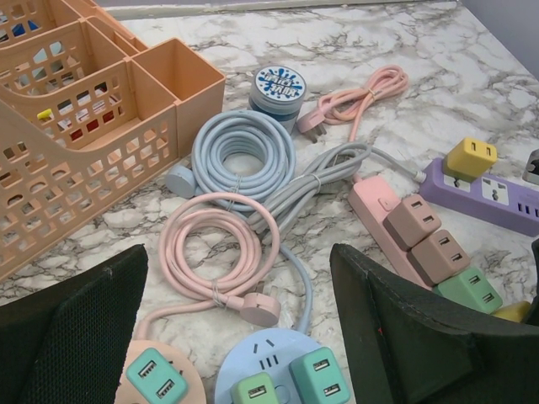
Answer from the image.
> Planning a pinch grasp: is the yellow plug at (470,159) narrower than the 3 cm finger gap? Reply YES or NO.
NO.
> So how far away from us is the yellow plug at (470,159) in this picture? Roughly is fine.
About 41 cm.
